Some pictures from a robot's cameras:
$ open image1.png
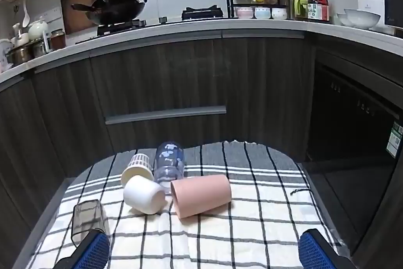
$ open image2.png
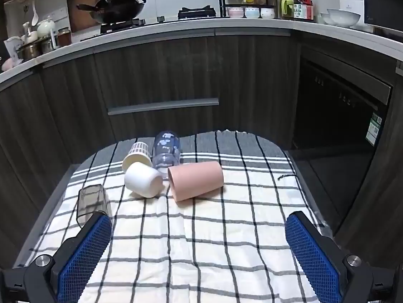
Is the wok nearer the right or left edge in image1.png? left
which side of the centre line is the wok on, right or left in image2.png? left
